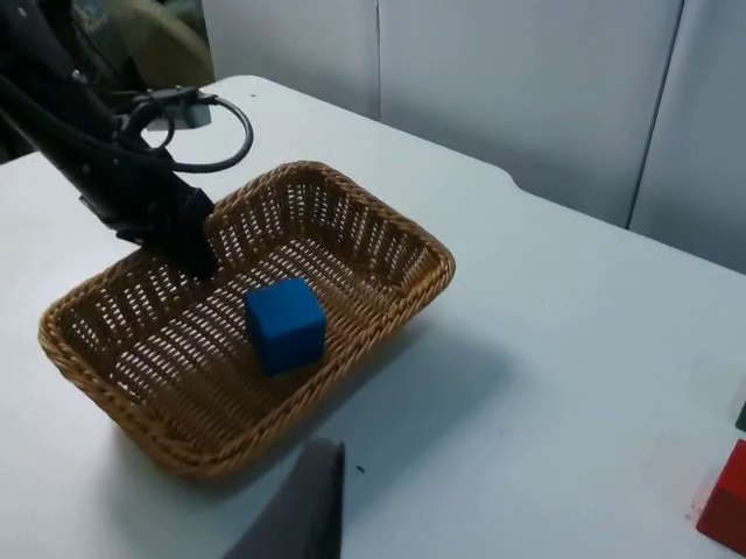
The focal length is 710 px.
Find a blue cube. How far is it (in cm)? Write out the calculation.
Position in the image: (286, 319)
Edge pixels: (273, 284), (301, 366)
Span in pixels = sqrt((301 - 273)**2 + (366 - 284)**2) = 87 px
Actual span ~ 7.1 cm
Depth = focal length * actual span / span in pixels = 710 * 7.1 / 87 = 57.9 cm
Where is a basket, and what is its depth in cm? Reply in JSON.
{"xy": [148, 338], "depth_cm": 60.1}
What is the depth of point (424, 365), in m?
0.613
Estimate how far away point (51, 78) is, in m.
0.458
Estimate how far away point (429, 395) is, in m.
0.585
